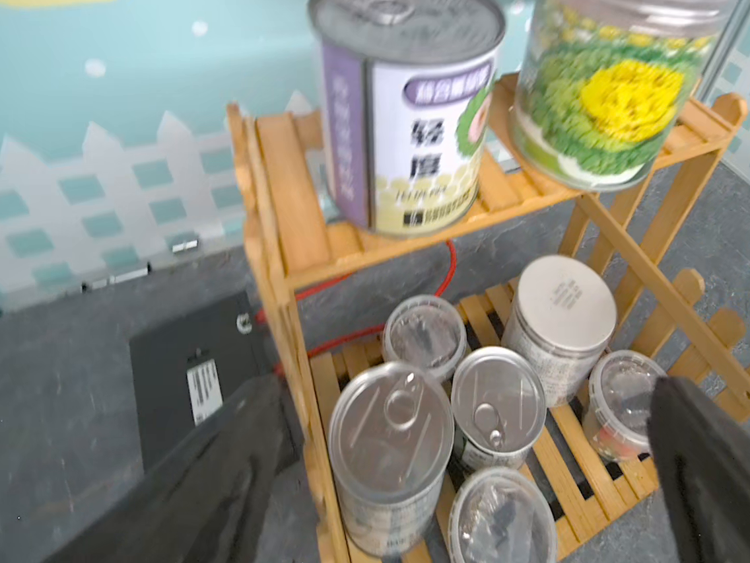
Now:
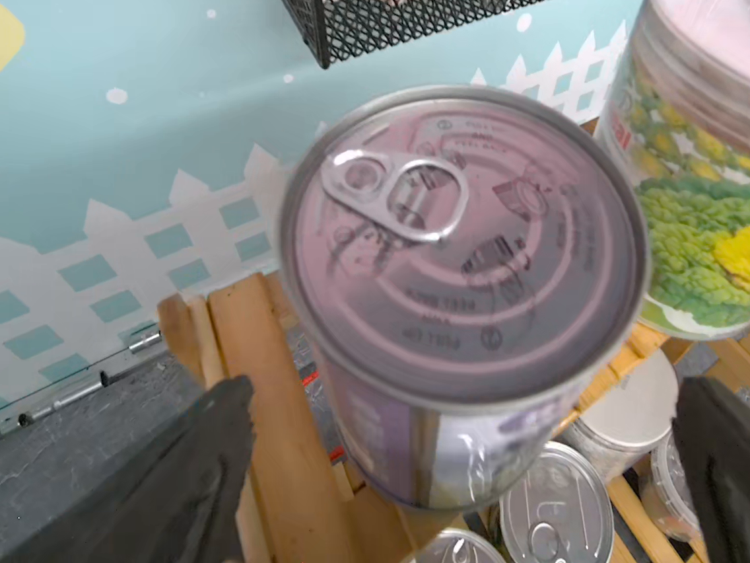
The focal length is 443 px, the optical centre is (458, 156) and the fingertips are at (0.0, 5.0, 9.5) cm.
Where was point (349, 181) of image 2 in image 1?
out of view
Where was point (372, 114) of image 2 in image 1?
out of view
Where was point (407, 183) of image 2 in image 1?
[379, 1]
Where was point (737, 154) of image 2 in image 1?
[583, 18]
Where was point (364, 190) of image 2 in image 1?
[355, 1]
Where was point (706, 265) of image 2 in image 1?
[577, 111]
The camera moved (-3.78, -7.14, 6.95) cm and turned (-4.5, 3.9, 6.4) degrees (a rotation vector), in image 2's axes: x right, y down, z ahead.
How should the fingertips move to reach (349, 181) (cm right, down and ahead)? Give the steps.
Match in image 1: out of view, so can't triangulate
Estimated depth ~ 9.3 cm
Right of the camera = (x - centre x) * depth / focal length = (349 - 458) * 9.3 / 443 = -2.3 cm
Down from the camera = (y - centre y) * depth / focal length = (181 - 156) * 9.3 / 443 = 0.5 cm
From the fingertips = (right, down, depth) - fingertips = (-2.3, 0.5, 9.3) - (0.0, 5.0, 9.5) = (-2.3, -4.5, -0.2) cm
Is that point where the fingertips would close? no
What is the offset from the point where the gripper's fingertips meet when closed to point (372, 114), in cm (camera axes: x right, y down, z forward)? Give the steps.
Match in image 1: out of view, so can't triangulate
Estimated depth ~ 10.4 cm
Right of the camera = (x - centre x) * depth / focal length = (372 - 458) * 10.4 / 443 = -2.0 cm
Down from the camera = (y - centre y) * depth / focal length = (114 - 156) * 10.4 / 443 = -1.0 cm
From the fingertips = (right, down, depth) - fingertips = (-2.0, -1.0, 10.4) - (0.0, 5.0, 9.5) = (-2.0, -6.0, 0.9) cm
Is that point where the fingertips would close? no
